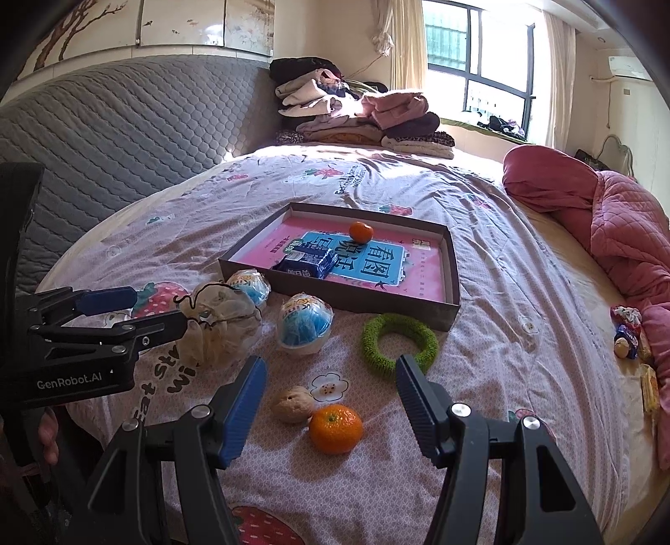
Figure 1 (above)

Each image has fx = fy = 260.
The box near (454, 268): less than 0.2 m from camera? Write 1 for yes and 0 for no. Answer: 0
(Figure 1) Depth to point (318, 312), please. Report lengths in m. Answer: 0.217 m.
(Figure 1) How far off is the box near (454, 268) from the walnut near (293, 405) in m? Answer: 0.260 m.
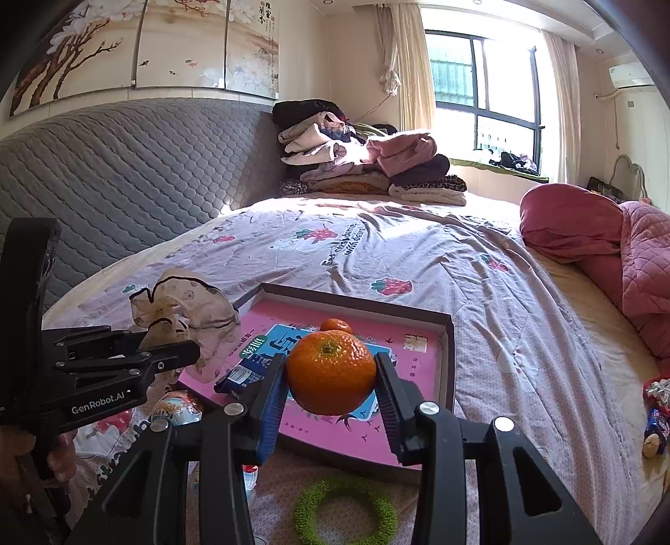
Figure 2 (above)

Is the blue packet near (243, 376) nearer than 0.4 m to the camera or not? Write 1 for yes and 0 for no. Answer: 1
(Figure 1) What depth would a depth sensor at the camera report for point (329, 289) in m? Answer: 0.284 m.
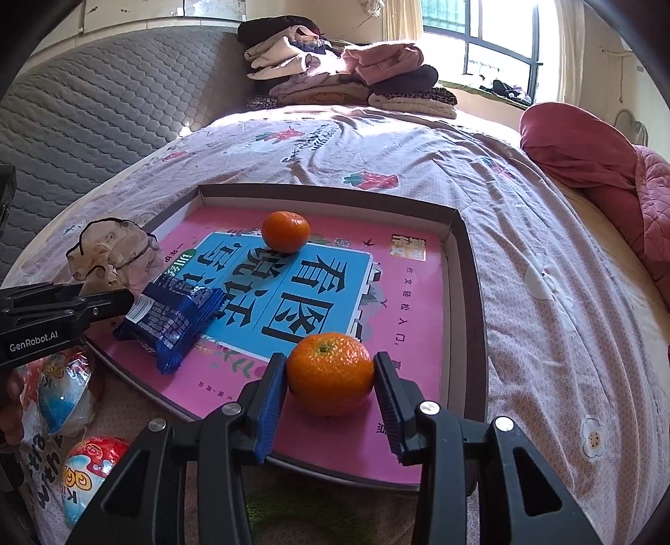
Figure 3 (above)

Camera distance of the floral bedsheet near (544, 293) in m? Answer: 0.165 m.
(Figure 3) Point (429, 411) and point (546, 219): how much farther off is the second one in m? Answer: 0.191 m.
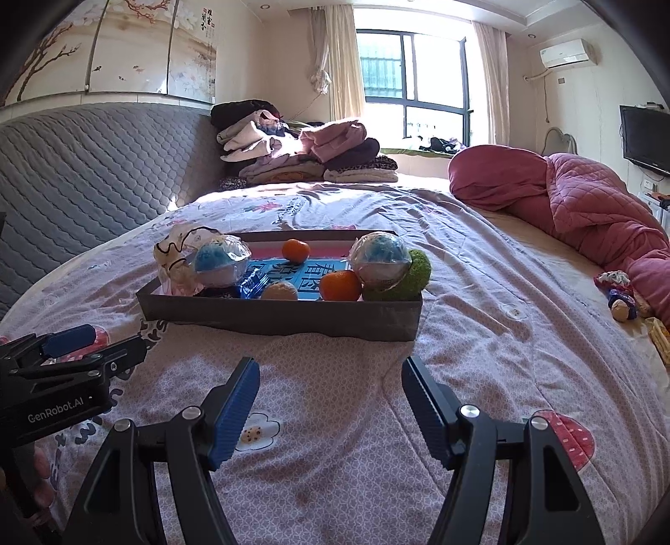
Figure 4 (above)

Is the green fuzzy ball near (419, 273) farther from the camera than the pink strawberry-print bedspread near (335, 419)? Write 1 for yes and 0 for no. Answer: 1
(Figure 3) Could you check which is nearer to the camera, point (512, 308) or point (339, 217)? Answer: Point (512, 308).
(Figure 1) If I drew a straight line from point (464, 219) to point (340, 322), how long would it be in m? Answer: 0.425 m.
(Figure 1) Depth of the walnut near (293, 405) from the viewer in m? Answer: 0.183 m.
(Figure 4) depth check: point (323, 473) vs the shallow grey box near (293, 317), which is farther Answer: The shallow grey box near (293, 317).
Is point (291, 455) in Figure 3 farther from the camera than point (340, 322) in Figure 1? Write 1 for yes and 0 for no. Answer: 0
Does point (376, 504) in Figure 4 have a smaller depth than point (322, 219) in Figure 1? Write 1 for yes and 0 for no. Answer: 1
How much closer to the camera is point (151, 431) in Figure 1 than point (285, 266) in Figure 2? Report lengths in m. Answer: 0.462 m.
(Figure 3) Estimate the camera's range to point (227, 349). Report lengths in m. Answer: 0.147 m.
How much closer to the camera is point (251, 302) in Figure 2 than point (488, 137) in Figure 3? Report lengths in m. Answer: 0.070 m.
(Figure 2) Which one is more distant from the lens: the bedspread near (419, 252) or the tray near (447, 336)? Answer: The bedspread.
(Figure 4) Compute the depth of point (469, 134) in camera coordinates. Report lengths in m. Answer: 2.672 m.
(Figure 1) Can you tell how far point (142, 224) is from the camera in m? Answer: 0.461 m.
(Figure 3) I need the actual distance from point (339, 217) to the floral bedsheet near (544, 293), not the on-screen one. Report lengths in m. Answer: 0.207 m.
